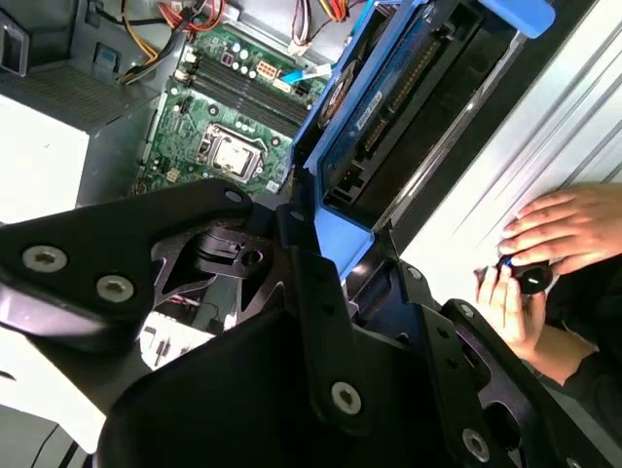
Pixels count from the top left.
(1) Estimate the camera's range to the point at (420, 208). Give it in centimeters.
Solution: Maybe 29.6 cm.
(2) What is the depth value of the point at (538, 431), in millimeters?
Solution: The camera is 87 mm from the point at (538, 431).
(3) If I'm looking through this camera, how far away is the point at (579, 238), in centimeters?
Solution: Around 44.4 cm.
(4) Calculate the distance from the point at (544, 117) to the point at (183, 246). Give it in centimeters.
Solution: Approximately 46.5 cm.
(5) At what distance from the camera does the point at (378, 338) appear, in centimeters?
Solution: Maybe 9.2 cm.
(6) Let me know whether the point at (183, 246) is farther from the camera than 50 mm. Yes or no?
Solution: Yes
